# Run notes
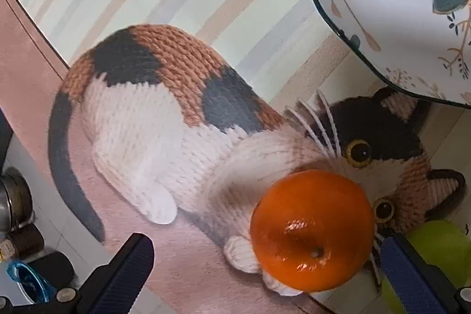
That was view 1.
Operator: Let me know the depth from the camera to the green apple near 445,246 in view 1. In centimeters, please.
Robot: 11.9 centimetres
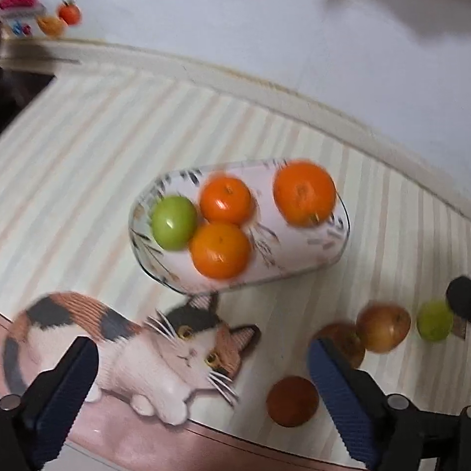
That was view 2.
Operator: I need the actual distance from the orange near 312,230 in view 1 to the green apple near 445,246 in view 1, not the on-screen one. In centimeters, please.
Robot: 7.4 centimetres
